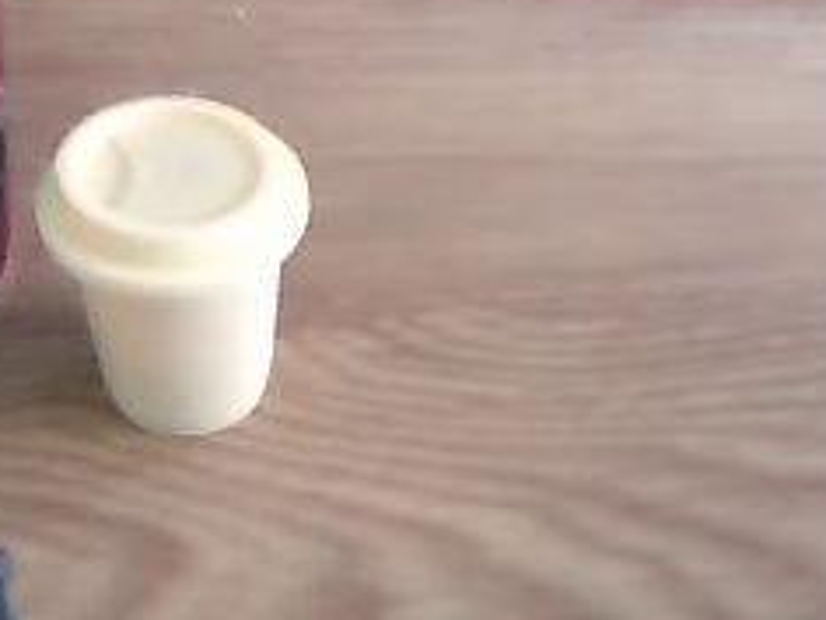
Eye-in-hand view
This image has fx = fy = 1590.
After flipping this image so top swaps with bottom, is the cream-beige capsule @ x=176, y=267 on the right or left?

left

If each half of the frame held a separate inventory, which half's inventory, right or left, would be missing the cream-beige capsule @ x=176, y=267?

right

